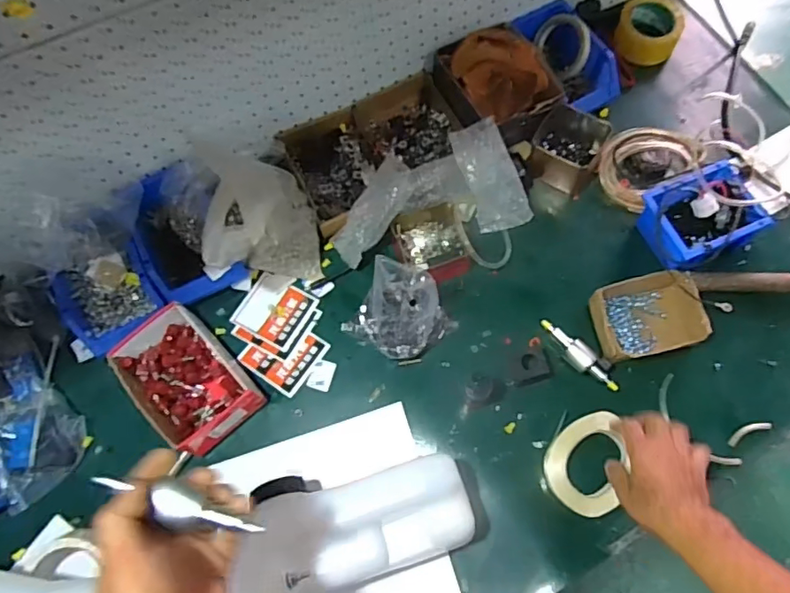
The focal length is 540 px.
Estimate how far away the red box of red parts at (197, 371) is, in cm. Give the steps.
Opposite edges: (139, 326), (231, 434)
True span ≈ 19.0 cm
Span in the image = √((231 - 139)² + (434 - 326)²) = 142 px
Distance = focal length · true span / span in the image = 540 · 19.0 / 142 = 72.3 cm
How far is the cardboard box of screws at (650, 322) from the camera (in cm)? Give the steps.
Opposite edges: (594, 330), (702, 301)
True span ≈ 15.4 cm
Span in the image = √((702 - 594)² + (330 - 301)²) = 112 px
Distance = focal length · true span / span in the image = 540 · 15.4 / 112 = 74.2 cm
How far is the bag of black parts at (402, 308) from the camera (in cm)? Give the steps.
Opposite edges: (366, 294), (445, 332)
True span ≈ 12.0 cm
Span in the image = √((445 - 366)² + (332 - 294)²) = 88 px
Distance = focal length · true span / span in the image = 540 · 12.0 / 88 = 73.6 cm
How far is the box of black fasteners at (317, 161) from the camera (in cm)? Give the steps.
Opposite edges: (283, 130), (334, 234)
True span ≈ 18.0 cm
Span in the image = √((334 - 283)² + (234 - 130)²) = 116 px
Distance = focal length · true span / span in the image = 540 · 18.0 / 116 = 83.8 cm
